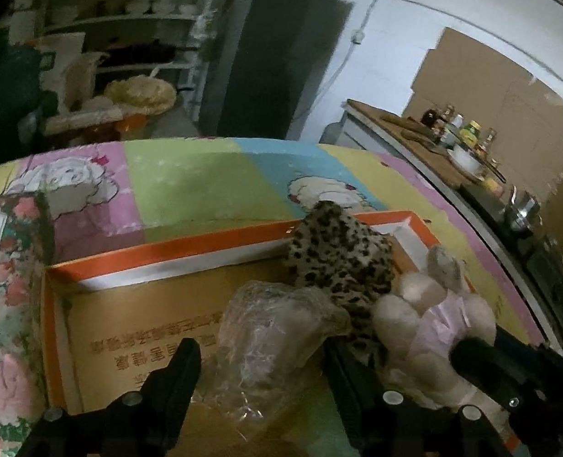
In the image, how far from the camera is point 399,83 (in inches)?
55.49

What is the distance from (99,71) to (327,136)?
1393 millimetres

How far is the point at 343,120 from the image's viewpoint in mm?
1273

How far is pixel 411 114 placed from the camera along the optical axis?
4.507 feet

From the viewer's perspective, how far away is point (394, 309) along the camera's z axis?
0.382ft

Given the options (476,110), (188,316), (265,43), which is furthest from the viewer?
(265,43)

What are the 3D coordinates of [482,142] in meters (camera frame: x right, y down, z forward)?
(0.969, -0.456, 1.056)

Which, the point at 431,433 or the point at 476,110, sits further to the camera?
the point at 476,110

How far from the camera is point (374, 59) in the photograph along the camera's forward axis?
150.4 cm

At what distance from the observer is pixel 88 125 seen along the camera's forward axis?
64.1 centimetres

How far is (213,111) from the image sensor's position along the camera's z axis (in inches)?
70.69

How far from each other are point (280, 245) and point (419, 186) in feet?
1.111

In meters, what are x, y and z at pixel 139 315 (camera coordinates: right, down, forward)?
(-0.078, 0.045, 0.133)

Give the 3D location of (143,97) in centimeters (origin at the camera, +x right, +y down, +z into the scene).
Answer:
(-50.1, -51.3, 88.4)

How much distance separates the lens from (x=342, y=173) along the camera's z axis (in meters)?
0.349

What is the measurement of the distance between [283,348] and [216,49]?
2076 millimetres

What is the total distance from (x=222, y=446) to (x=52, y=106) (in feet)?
3.768

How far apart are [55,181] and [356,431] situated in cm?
28.0

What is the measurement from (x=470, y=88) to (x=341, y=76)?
949 mm

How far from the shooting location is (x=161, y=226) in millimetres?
192

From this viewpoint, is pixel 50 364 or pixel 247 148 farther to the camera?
pixel 247 148

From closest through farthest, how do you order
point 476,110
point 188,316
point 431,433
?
point 431,433 → point 188,316 → point 476,110

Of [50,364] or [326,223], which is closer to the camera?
[50,364]
